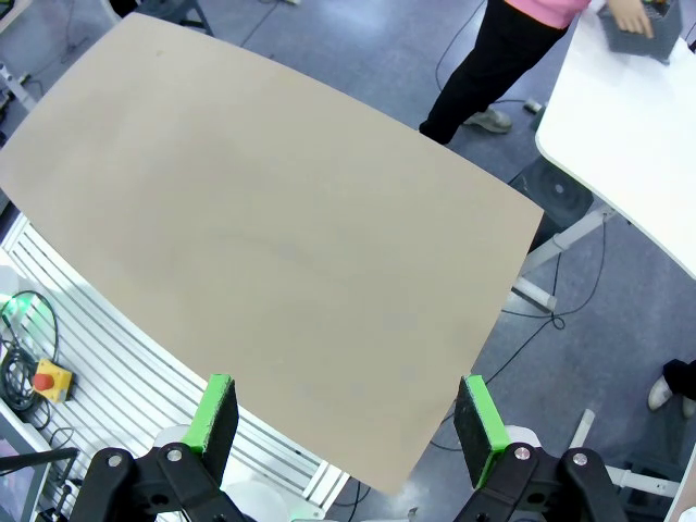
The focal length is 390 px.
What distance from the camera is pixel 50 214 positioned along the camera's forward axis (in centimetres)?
65.8

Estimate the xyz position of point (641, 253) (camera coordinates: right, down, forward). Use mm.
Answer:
(1530, -80, 1674)

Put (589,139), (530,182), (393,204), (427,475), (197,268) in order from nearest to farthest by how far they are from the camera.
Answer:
(197,268) < (393,204) < (589,139) < (530,182) < (427,475)

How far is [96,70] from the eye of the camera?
77.1cm

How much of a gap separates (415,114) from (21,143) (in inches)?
65.18

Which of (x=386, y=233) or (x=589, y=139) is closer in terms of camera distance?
(x=386, y=233)

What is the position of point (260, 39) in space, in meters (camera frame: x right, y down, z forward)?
(-0.503, -1.288, 1.917)

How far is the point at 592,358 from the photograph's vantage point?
1.520 m

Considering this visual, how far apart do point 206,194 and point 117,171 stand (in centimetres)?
21.7

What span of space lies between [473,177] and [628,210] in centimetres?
40.4

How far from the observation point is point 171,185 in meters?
0.687

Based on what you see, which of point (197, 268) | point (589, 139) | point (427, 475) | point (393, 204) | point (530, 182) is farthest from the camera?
point (427, 475)

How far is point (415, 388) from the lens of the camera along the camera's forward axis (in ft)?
2.007

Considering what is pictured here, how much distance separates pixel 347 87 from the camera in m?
1.838

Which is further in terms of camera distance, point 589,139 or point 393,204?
point 589,139

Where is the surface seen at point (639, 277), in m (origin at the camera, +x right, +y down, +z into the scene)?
(1.487, 0.045, 1.637)

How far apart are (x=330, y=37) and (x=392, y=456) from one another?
2.100m

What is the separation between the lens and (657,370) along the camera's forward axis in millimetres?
1510

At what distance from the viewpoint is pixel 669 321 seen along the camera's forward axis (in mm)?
1581

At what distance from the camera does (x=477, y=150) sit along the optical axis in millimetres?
1776

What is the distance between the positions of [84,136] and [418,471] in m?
1.559

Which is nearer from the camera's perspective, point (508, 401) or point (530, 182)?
point (530, 182)

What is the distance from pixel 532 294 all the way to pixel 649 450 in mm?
1085
